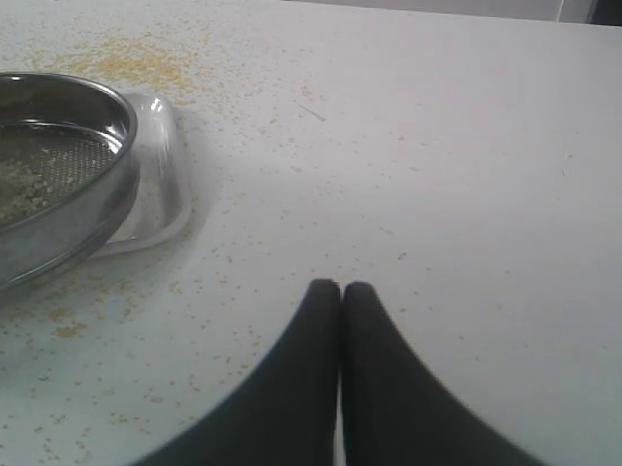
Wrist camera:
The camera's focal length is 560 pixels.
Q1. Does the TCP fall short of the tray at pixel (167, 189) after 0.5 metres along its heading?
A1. no

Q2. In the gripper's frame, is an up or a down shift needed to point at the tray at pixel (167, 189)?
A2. In the end effector's frame, the vertical direction toward the tray at pixel (167, 189) is down.

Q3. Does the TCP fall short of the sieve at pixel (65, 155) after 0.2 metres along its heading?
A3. yes

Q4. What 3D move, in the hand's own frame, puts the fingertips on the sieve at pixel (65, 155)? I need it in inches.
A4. You'd move 7.7 inches to the left, 2.4 inches down and 11.4 inches forward.

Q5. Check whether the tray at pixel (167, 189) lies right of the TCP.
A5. no

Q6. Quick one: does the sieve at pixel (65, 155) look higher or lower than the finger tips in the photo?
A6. The sieve at pixel (65, 155) is higher in the photo.

